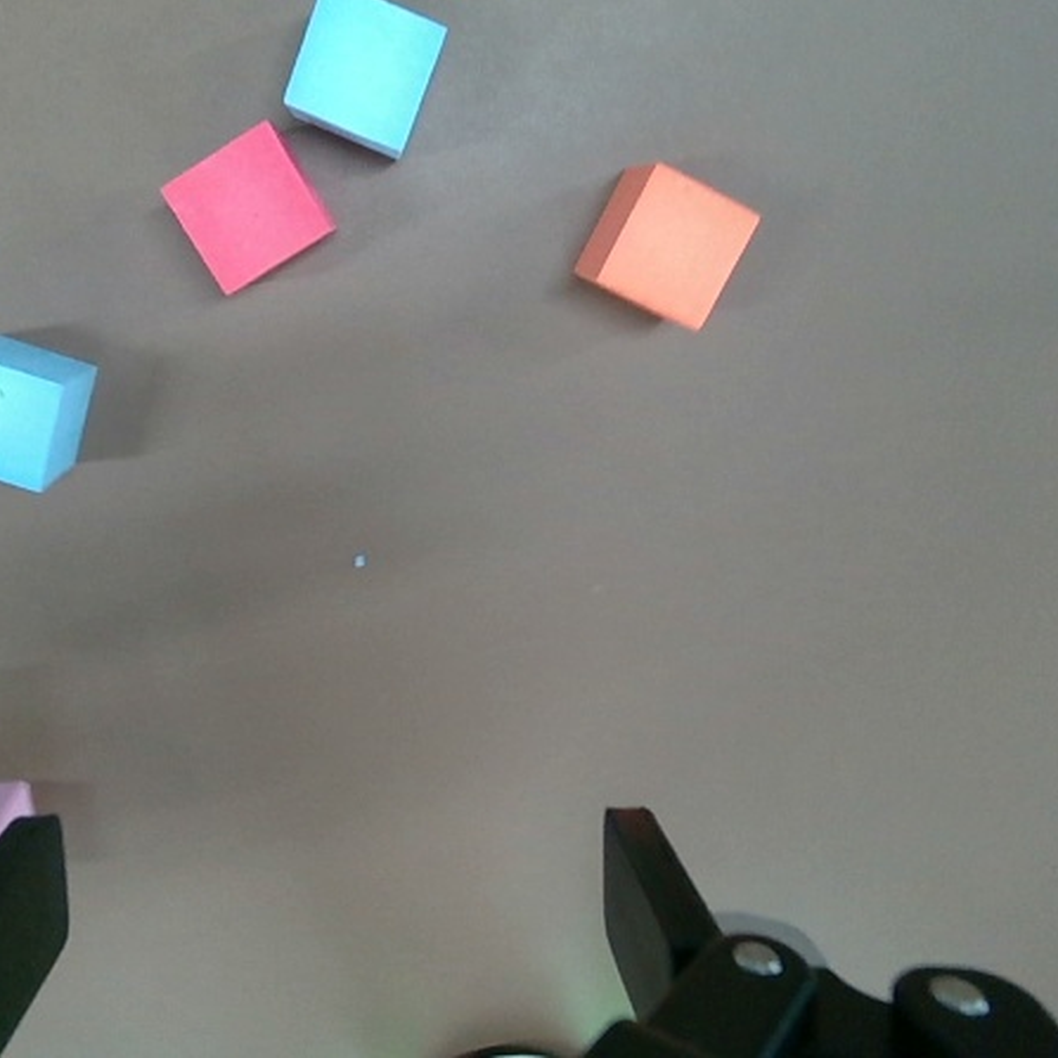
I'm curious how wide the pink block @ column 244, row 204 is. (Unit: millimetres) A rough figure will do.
63
